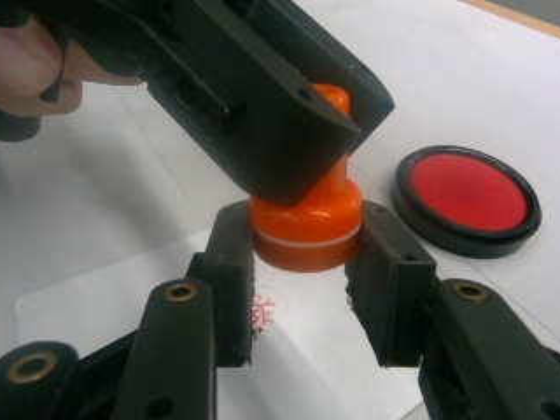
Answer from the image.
Operator: From where this photo was taken, how far away is the surface at x=363, y=121?
Robot: About 8.4 centimeters from the camera.
Operator: How far apart, point to point, are the white sheet at x=105, y=300 and the surface at x=198, y=156?
Robot: They're about 9.5 centimeters apart.
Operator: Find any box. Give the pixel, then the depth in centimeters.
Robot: I don't see any box in this image.
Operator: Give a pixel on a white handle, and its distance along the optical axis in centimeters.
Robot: There isn't a white handle in this view.
Operator: Can you see whether the surface at x=226, y=286 or the surface at x=84, y=109 is farther from the camera?
Robot: The surface at x=84, y=109 is the more distant one.
